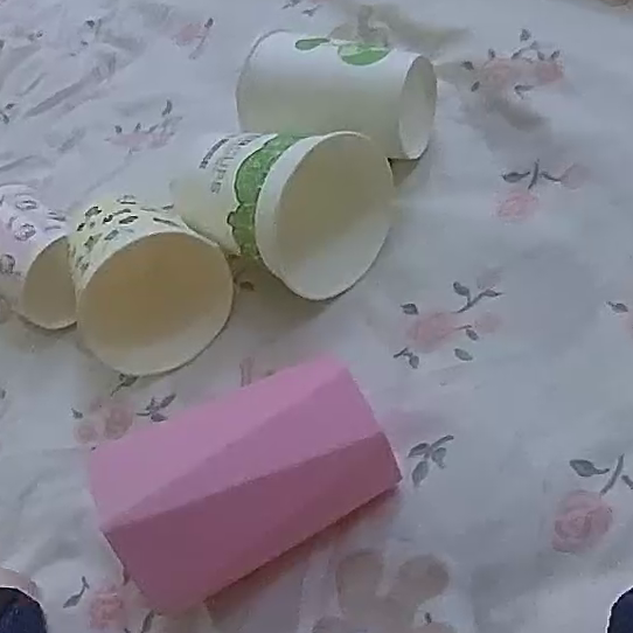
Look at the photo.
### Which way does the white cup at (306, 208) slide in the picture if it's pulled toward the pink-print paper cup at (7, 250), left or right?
left

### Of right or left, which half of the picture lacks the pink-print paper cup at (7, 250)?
right

